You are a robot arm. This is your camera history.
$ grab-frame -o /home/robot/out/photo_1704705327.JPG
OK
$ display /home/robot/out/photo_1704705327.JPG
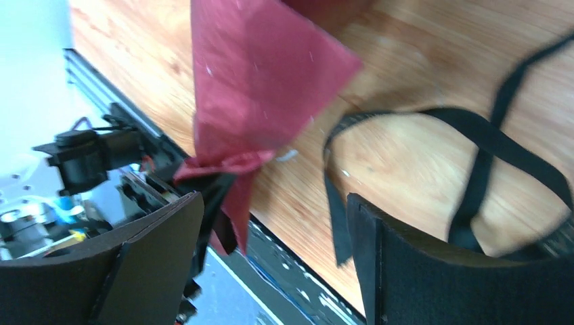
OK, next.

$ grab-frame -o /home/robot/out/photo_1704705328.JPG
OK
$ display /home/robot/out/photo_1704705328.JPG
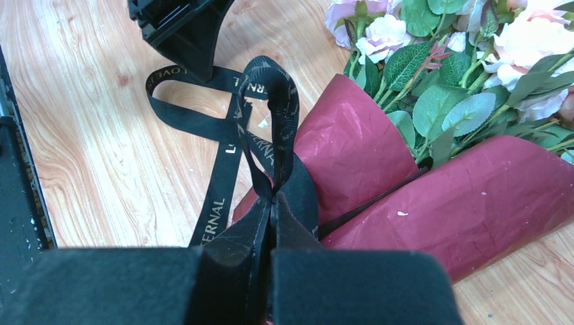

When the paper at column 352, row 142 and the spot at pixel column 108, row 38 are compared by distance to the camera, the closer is the paper at column 352, row 142.
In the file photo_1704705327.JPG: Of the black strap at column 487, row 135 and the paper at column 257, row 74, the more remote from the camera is the black strap.
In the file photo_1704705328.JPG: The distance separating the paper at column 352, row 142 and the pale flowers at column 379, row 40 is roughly 14 cm.
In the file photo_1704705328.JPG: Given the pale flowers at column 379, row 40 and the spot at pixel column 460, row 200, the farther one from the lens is the pale flowers at column 379, row 40.
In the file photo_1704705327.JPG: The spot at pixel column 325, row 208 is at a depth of 31 cm.
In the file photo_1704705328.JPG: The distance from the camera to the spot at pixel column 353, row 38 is 31 cm.
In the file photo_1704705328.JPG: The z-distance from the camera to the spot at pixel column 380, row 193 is 20 cm.
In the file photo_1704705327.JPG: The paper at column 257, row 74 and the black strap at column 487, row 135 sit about 17 cm from each other.
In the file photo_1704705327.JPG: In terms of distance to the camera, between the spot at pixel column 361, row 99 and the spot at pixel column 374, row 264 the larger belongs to the spot at pixel column 361, row 99.
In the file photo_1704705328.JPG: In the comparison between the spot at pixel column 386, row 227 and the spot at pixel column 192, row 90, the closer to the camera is the spot at pixel column 386, row 227.
